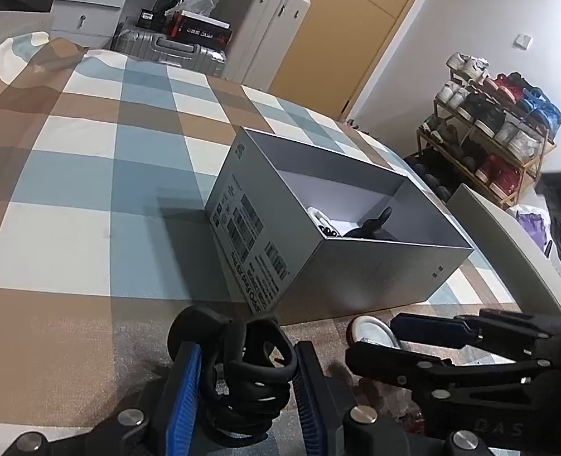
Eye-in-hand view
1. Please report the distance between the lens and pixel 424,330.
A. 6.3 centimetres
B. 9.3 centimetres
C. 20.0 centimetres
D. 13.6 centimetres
C
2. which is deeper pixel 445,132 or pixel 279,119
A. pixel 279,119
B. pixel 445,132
B
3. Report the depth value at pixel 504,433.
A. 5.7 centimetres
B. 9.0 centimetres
B
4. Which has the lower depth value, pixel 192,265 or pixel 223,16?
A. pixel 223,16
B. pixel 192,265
B
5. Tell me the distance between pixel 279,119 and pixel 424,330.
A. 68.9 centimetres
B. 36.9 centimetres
B
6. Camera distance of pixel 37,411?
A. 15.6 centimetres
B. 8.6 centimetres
B
